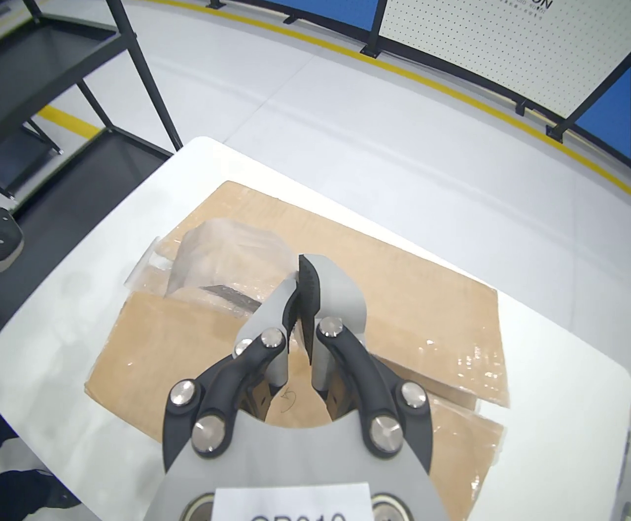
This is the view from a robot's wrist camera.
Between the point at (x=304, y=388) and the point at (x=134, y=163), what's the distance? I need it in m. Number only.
0.852

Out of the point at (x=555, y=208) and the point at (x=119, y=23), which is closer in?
point at (x=119, y=23)

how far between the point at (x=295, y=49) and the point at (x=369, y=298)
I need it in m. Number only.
2.224

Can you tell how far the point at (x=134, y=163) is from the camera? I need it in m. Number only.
0.717

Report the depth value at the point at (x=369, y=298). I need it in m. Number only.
0.213

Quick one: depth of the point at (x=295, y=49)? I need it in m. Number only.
1.715

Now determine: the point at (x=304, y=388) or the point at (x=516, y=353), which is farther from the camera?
point at (x=516, y=353)

